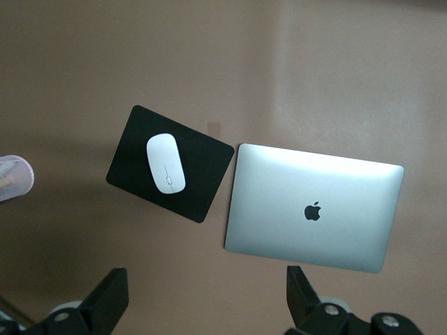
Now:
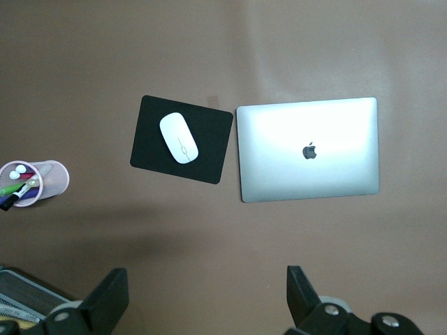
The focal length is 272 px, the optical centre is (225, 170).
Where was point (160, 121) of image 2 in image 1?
[149, 140]
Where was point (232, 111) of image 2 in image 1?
[235, 146]
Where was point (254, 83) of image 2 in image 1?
[267, 119]
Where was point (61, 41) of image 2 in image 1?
[49, 19]
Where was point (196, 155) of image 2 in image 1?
[182, 188]
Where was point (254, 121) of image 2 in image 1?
[257, 163]
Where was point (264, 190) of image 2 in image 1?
[251, 243]
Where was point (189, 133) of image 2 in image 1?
[179, 161]
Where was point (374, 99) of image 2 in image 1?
[402, 168]
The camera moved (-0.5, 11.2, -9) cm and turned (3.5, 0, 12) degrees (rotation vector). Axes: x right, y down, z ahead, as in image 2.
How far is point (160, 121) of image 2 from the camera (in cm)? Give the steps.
Same point in image 1: (149, 140)
Lens distortion: small
Without the rotation = (149, 140) rotated by (-3.5, 0, -12) degrees = (146, 173)
Parallax in y = 173 - 121 = 52 px
Pixels from centre = 173 - 170 = 3 px
Depth = (focal length · move down - pixels from centre · move ahead) / parallax = (272 · 11.2 - 3 · (-9)) / 52 = (3046.4 - (-27)) / 52 = 3073.4 / 52 = 59.1 cm
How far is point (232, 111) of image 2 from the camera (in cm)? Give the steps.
Same point in image 1: (235, 146)
Lens distortion: small
Without the rotation = (235, 146) rotated by (-3.5, 0, -12) degrees = (232, 161)
Parallax in y = 161 - 111 = 50 px
Pixels from centre = 161 - 170 = -9 px
Depth = (focal length · move down - pixels from centre · move ahead) / parallax = (272 · 11.2 - (-9) · (-9)) / 50 = (3046.4 - 81) / 50 = 2965.4 / 50 = 59.3 cm
